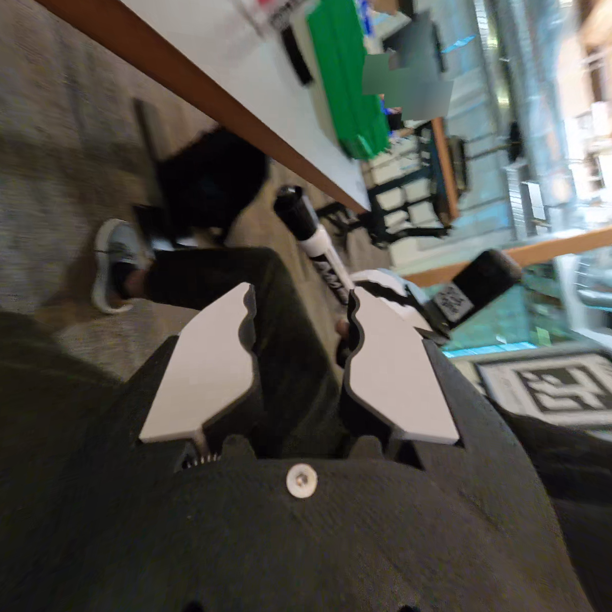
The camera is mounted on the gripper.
measured depth of the point at <277, 605>: 3.7 centimetres
the point at <220, 345> depth estimate: 8.8 centimetres
distance camera to the point at <349, 72>: 53.8 centimetres
the point at <492, 12> distance from lens: 451.3 centimetres
the point at <97, 21> distance from viewpoint: 14.7 centimetres
estimated 3D distance, the point at <492, 12> to the point at <349, 72>: 691.4 centimetres
farther item, the point at <567, 152> vs the point at <145, 88>: The point at <567, 152>
